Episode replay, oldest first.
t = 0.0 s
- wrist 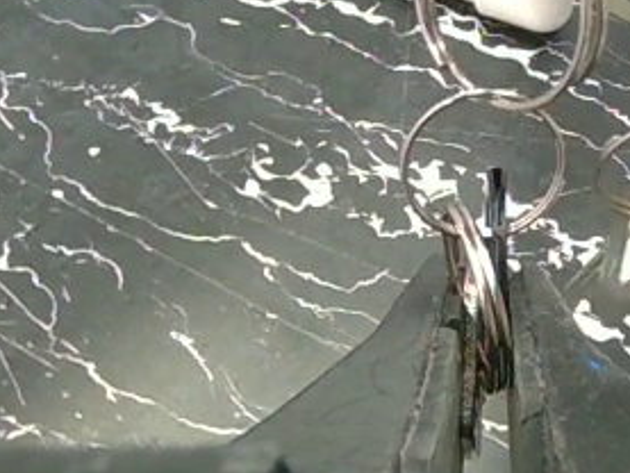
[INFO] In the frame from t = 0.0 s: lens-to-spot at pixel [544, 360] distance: 3.9 inches.
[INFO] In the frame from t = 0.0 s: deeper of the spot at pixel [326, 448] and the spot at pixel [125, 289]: The spot at pixel [125, 289].
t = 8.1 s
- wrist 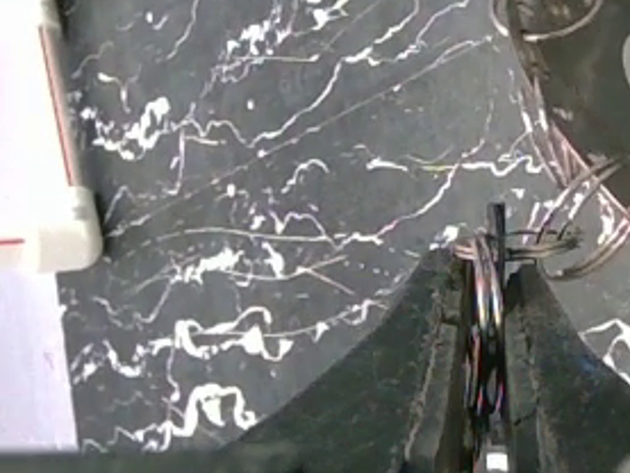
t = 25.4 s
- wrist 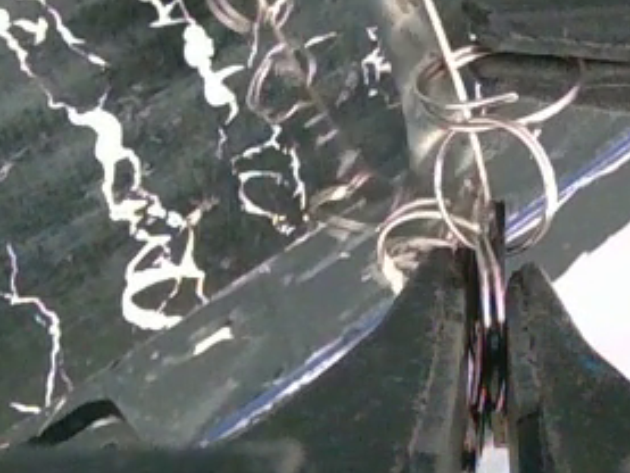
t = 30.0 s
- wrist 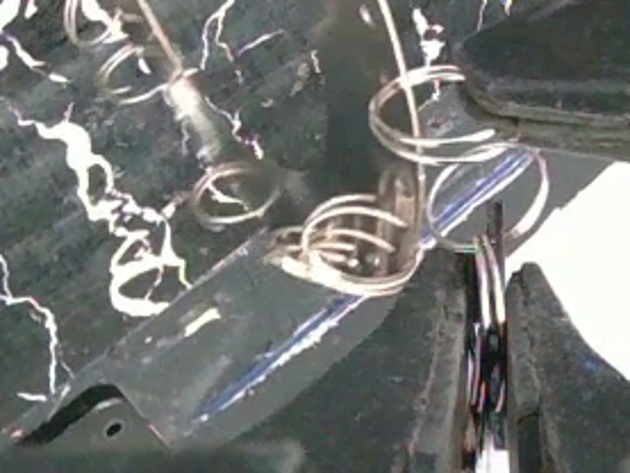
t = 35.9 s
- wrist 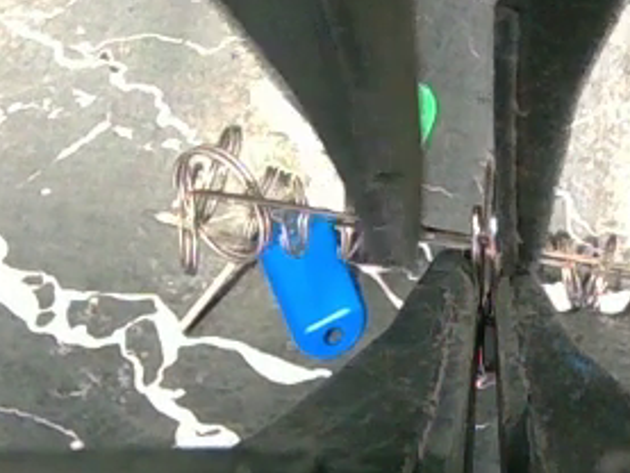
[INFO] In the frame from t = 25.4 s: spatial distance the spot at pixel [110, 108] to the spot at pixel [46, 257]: 1.9 inches.
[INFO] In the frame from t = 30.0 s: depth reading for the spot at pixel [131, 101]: 12.1 inches.
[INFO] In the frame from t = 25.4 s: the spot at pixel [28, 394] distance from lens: 12.4 inches.
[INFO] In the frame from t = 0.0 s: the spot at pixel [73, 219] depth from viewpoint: 17.7 inches.
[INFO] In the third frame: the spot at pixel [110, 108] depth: 10.8 inches.
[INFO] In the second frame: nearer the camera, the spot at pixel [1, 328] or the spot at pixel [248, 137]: The spot at pixel [248, 137].
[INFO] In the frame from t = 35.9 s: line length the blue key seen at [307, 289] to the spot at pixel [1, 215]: 3.6 inches.
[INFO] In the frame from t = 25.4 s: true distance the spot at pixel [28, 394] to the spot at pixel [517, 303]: 9.0 inches.
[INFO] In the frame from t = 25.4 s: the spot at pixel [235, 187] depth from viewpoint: 12.4 inches.
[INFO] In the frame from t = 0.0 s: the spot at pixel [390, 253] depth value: 17.3 inches.
